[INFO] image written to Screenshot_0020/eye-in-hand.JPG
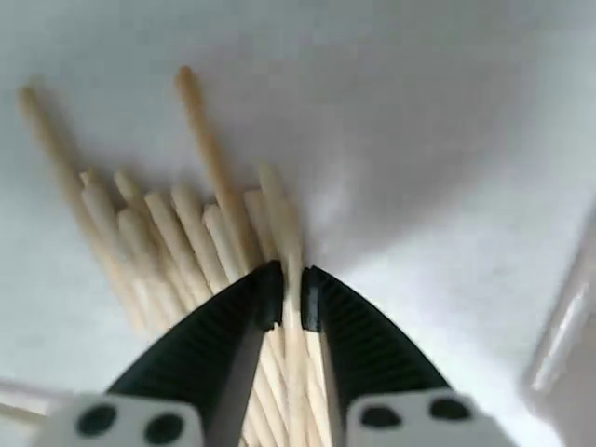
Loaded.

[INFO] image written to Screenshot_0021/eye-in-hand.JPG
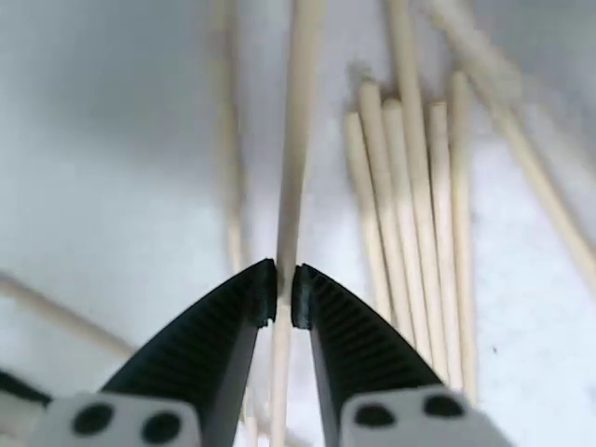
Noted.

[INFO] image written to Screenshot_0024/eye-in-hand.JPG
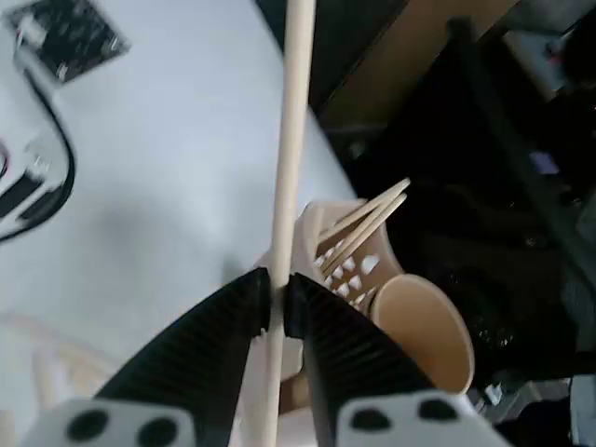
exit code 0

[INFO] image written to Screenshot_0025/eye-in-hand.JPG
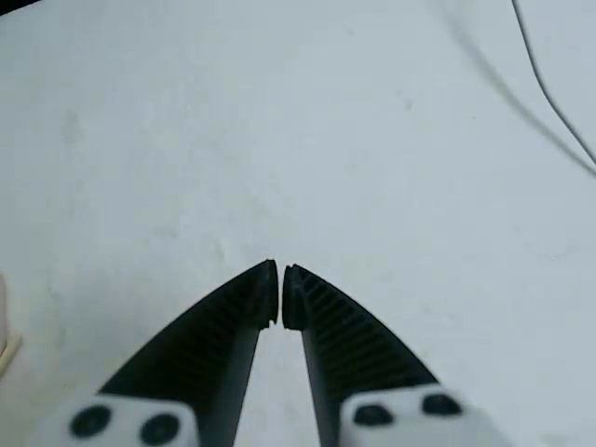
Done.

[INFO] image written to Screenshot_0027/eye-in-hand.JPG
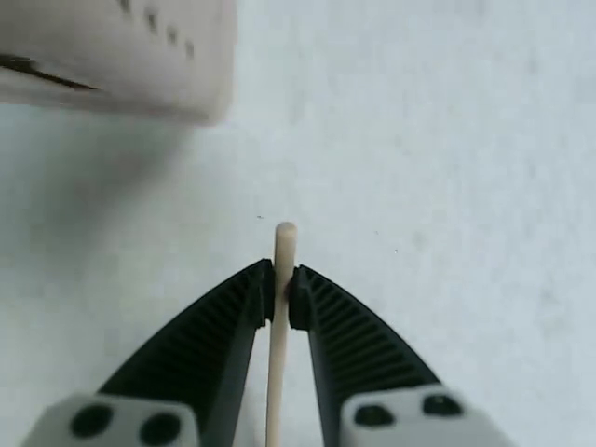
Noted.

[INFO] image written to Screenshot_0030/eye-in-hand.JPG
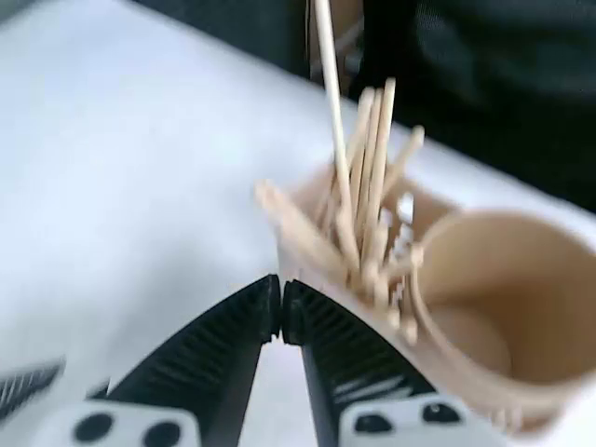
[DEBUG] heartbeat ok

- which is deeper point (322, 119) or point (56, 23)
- point (56, 23)
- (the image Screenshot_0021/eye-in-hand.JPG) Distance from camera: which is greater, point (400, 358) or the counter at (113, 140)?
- the counter at (113, 140)
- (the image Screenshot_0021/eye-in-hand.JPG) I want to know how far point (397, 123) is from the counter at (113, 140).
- 9.0 centimeters
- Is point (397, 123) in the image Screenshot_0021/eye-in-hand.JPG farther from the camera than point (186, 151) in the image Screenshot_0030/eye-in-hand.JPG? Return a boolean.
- false
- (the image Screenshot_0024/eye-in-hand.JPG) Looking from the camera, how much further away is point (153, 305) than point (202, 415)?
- 29.6 centimeters
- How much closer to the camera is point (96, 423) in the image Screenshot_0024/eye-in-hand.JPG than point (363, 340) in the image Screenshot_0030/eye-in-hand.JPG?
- 3.3 centimeters
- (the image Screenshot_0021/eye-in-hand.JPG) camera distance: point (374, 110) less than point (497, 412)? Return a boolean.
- true
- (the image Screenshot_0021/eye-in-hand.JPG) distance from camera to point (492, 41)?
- 12.3 centimeters
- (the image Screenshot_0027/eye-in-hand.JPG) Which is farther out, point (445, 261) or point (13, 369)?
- point (13, 369)
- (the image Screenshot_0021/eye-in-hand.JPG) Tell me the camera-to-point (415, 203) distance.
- 14.6 centimeters
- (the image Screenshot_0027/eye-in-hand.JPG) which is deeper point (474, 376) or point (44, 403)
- point (44, 403)
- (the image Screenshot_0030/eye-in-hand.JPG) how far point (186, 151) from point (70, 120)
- 13.6 centimeters
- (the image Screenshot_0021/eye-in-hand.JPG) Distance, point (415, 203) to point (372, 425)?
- 8.8 centimeters
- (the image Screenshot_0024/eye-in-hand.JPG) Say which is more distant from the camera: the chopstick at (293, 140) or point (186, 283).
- point (186, 283)
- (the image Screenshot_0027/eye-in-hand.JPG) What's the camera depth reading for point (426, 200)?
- 21.3 centimeters
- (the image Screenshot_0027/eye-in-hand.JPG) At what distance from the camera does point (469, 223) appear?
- 21.2 centimeters
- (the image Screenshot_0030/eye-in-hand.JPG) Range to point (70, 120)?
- 45.8 centimeters
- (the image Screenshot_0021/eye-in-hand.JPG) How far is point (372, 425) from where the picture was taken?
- 7.3 centimeters
